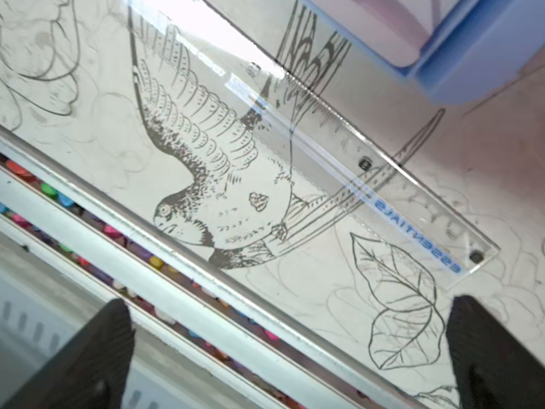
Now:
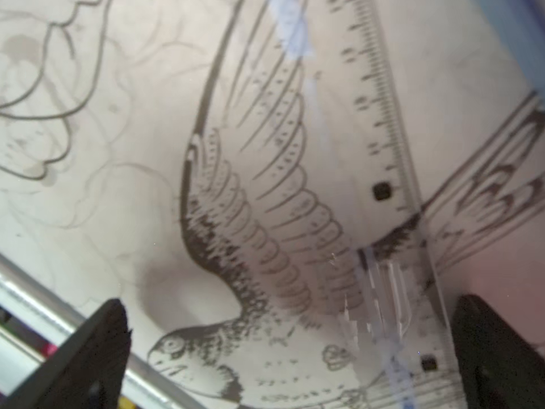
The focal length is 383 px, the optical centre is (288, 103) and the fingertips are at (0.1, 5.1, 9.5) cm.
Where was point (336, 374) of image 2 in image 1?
[262, 214]
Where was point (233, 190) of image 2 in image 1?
[163, 96]
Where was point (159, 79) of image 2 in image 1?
[107, 37]
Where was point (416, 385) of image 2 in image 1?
[313, 211]
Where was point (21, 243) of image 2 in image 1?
[71, 157]
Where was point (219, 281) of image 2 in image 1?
[175, 159]
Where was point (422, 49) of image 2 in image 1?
out of view
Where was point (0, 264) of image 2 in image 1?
[65, 173]
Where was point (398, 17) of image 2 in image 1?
out of view
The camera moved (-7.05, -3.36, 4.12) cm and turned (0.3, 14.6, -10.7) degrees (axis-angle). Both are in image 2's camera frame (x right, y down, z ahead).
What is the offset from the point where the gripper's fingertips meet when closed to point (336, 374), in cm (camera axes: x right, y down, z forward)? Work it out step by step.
Match in image 1: (262, 214)
Lens distortion: small
Without the rotation = (262, 214) rotated by (-0.3, -14.6, 10.7) degrees = (138, 206)
Shift in x = 138 - 336 = -198 px
Pixels from centre = 138 - 288 = -150 px
Depth = (focal length · move right - pixels from centre · move ahead) / shift = (383 · (-7.05) - (-150) · 4.12) / (-198) = (-2700.15 - (-618)) / (-198) = -2082.15 / (-198) = 10.5 cm
Right of the camera ≈ 1.3 cm
Down from the camera ≈ 6.9 cm
From the fingertips = (right, down, depth) - fingertips = (1.3, 6.9, 10.5) - (0.1, 5.1, 9.5) = (1.2, 1.8, 1.0) cm
Would the fingertips close on that exact spot? no
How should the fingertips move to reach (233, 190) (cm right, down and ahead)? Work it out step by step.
Match in image 1: (163, 96)
Lens distortion: small
Without the rotation = (163, 96) rotated by (-0.3, -14.6, 10.7) degrees = (47, 61)
Shift in x = 47 - 233 = -186 px
Pixels from centre = 47 - 288 = -241 px
Depth = (focal length · move right - pixels from centre · move ahead) / shift = (383 · (-7.05) - (-241) · 4.12) / (-186) = (-2700.15 - (-992.92)) / (-186) = -1707.23 / (-186) = 9.2 cm
Right of the camera ≈ -1.3 cm
Down from the camera ≈ 1.9 cm
From the fingertips = (right, down, depth) - fingertips = (-1.3, 1.9, 9.2) - (0.1, 5.1, 9.5) = (-1.4, -3.2, -0.3) cm
Would the fingertips close on that exact spot? no
